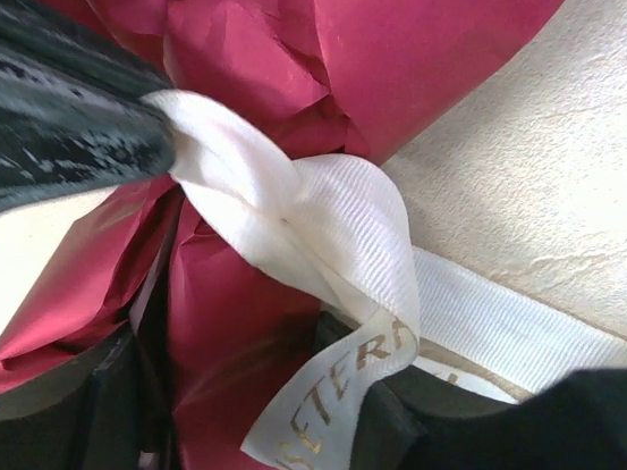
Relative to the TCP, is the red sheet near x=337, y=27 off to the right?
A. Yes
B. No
A
